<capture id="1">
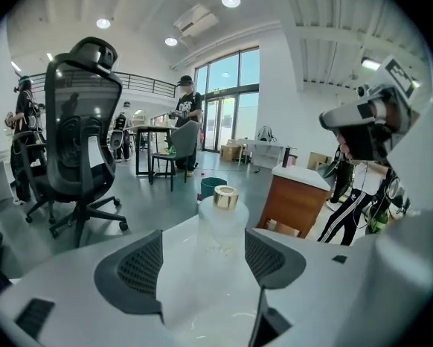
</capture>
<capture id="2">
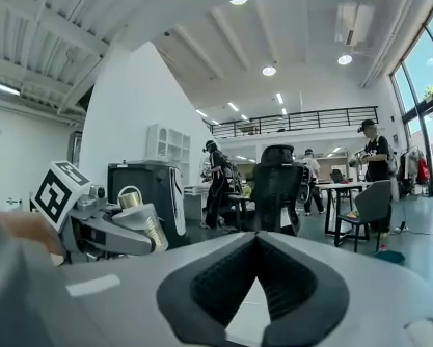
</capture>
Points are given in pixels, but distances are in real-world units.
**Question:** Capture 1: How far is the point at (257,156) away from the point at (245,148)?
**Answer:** 0.42 m

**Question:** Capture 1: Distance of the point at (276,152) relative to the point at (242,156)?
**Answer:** 1.07 m

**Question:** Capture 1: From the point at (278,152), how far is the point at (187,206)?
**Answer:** 2.53 m

